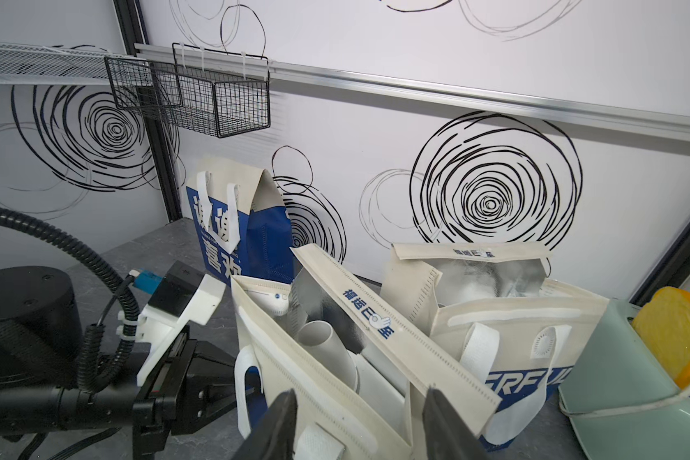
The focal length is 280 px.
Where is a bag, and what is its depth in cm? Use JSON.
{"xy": [243, 227], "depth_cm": 50.2}
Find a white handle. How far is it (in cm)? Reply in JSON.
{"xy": [512, 418], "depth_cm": 30.7}
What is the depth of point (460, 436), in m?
0.071
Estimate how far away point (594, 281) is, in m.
0.554
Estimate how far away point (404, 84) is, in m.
0.498
